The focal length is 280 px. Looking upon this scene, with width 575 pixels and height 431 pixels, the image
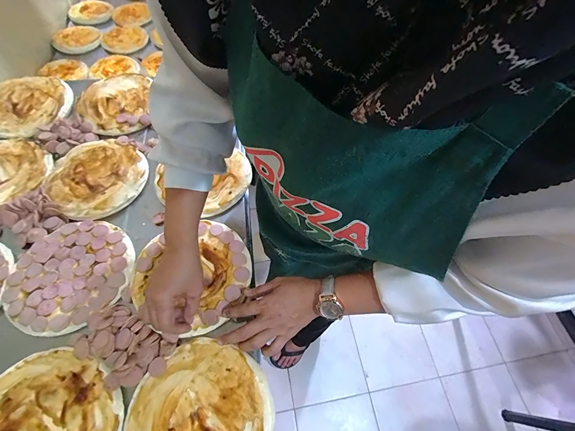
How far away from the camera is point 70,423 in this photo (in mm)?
383

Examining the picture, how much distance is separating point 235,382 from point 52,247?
1.350 ft

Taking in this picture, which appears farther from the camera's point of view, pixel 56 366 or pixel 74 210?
pixel 74 210

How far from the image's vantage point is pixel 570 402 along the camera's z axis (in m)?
1.156

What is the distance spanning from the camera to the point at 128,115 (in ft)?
2.243

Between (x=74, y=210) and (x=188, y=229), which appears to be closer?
(x=188, y=229)

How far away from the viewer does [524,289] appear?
25.2 centimetres

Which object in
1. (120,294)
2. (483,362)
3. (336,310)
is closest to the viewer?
(336,310)

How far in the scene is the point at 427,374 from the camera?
1180mm

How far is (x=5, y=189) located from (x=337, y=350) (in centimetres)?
120.0

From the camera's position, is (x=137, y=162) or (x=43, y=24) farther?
(x=43, y=24)

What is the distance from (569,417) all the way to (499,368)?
0.921 ft

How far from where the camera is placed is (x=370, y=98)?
0.456 feet

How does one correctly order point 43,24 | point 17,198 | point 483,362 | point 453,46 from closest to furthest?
point 453,46 → point 17,198 → point 43,24 → point 483,362

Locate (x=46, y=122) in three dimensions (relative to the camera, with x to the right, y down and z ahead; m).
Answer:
(-0.586, -0.226, 0.675)

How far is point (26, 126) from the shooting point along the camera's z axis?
65.2cm

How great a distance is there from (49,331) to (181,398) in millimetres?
239

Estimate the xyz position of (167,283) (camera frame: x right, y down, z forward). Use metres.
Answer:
(-0.160, 0.090, 0.370)

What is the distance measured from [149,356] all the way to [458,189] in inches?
18.54

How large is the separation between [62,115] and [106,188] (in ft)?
0.928

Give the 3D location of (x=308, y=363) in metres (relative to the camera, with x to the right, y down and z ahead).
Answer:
(0.086, 0.622, 1.171)

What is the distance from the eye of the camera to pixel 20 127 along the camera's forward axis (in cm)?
64.4

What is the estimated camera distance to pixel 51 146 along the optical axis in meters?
0.638
